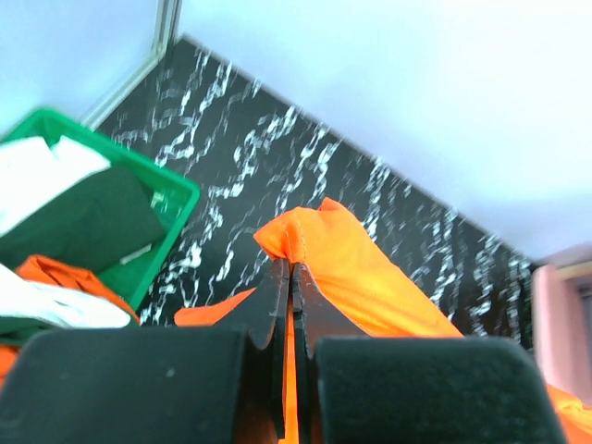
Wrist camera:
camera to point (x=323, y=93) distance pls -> Measured from the camera, point (x=323, y=93) is 0.736 m away.
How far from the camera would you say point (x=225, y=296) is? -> The distance between the camera and point (x=225, y=296) comes out to 0.562 m.
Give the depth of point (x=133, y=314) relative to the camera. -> In this image, the depth of point (x=133, y=314) is roughly 0.419 m.
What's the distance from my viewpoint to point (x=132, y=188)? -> Relative to the camera, point (x=132, y=188) sits at a depth of 0.509 m.
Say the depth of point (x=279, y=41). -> Point (x=279, y=41) appears at a camera distance of 0.672 m.
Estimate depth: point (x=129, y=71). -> From where the picture was taken, point (x=129, y=71) is about 0.642 m away.
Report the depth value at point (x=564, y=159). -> Point (x=564, y=159) lies at roughly 0.676 m from the camera.
